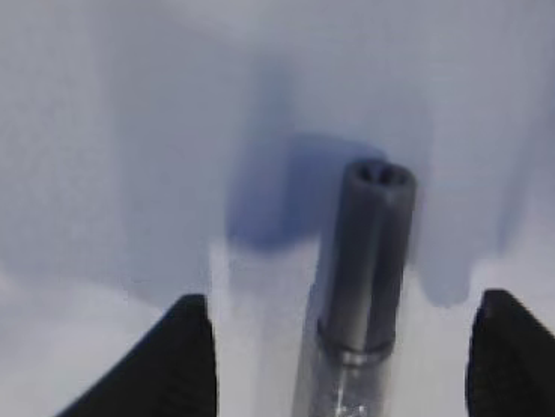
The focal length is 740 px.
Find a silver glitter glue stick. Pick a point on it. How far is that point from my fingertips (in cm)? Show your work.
Where the fingertips would meet: at (339, 312), depth: about 12.1 cm
Silver glitter glue stick: at (340, 386), depth: about 12.7 cm
Ahead = object depth - fingertip depth = 12.7 - 12.1 = 0.6 cm
Right of the fingertips: about 0.0 cm
Down from the fingertips: about 1.4 cm
Distance = sqrt(ahead^2 + right^2 + down^2) = sqrt(0.6^2 + 0.0^2 + 1.4^2) = 1.5 cm
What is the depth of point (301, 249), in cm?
13.0
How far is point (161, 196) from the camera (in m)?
0.13
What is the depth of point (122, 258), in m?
0.13
